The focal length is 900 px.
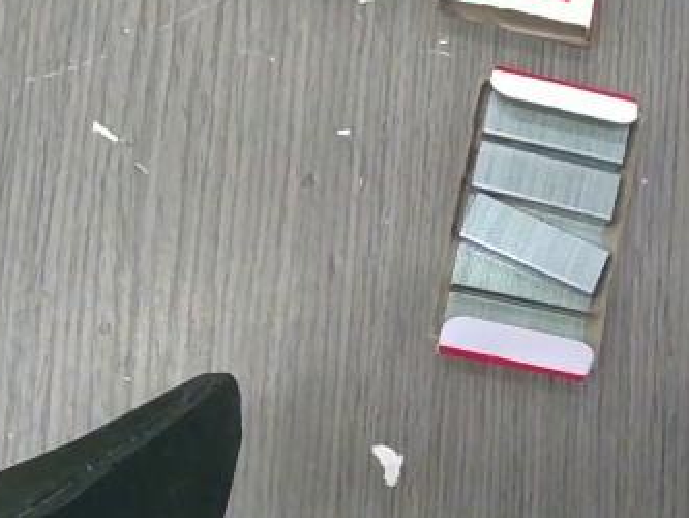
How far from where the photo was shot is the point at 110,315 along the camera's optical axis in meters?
0.228

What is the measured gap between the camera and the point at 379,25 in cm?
23.2

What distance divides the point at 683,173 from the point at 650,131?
0.014 metres

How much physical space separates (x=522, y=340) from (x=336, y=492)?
0.059 m

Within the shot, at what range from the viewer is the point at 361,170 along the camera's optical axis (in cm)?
22.9

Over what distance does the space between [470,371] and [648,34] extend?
10.1 cm

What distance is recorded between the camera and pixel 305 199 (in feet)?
0.750

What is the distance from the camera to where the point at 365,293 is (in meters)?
0.226

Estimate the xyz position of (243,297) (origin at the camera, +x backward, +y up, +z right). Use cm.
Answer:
(-22.7, -1.0, -2.4)

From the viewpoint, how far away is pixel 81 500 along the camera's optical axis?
101 millimetres

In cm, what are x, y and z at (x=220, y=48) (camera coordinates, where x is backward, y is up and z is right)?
(-23.3, 5.2, -2.9)

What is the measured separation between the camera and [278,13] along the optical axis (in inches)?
9.20

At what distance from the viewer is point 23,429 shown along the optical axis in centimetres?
22.6

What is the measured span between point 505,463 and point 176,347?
0.280ft

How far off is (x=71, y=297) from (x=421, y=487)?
0.314ft

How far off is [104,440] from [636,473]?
0.485 feet

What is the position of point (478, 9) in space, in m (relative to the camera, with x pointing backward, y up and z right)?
(-0.231, 0.064, 0.035)

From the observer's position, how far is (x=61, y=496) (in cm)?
9.8
